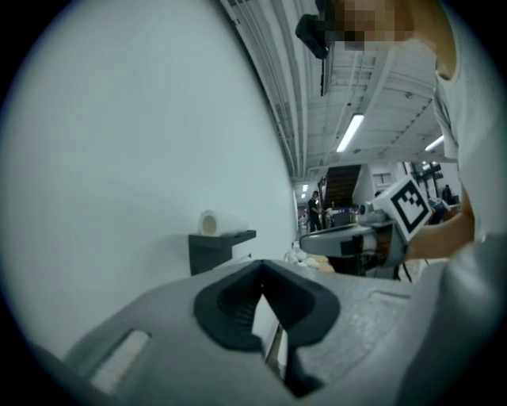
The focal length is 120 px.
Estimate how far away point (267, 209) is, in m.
0.86
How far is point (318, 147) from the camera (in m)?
2.53
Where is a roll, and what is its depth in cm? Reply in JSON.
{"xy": [214, 223], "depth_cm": 22.3}
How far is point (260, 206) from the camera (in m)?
0.71
